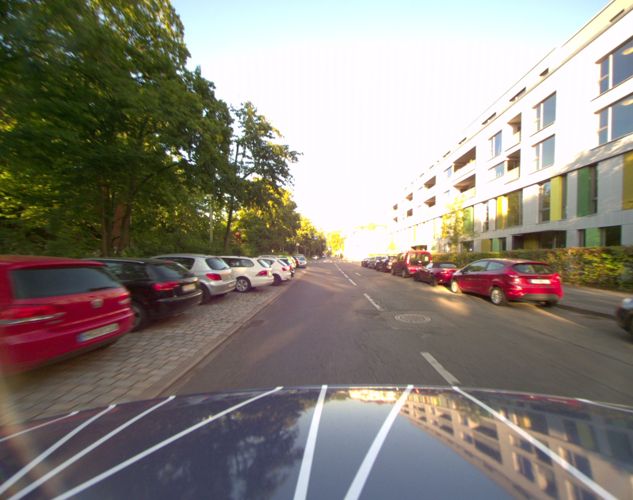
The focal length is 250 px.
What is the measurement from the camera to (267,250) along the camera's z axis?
30.6m

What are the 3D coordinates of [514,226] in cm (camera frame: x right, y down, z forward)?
(1960, -229, 2445)

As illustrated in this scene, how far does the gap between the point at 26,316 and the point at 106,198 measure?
1013cm

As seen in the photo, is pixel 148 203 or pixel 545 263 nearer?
pixel 148 203

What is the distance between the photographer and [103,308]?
3585mm

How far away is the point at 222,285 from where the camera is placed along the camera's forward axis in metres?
8.01

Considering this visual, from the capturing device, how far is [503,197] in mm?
21889

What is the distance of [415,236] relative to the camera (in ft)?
143

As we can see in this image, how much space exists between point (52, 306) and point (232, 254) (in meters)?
14.9

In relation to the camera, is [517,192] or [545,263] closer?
[545,263]

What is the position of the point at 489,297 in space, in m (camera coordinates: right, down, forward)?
(5.51, 1.51, 7.83)

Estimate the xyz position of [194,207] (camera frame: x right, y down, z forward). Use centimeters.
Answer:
(-1892, -652, 4036)

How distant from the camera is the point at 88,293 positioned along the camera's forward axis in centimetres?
350

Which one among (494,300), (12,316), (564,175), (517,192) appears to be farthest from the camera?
(517,192)

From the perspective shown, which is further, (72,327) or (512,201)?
(512,201)

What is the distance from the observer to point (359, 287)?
42.2ft

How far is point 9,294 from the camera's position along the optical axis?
9.10 ft

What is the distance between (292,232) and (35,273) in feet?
116

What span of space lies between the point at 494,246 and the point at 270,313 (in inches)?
924

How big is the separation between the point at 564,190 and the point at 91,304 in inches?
934

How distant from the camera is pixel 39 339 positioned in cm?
282

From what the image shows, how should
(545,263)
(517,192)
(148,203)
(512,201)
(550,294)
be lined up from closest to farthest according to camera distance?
(550,294) → (148,203) → (545,263) → (517,192) → (512,201)

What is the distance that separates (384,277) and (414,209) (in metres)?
29.3
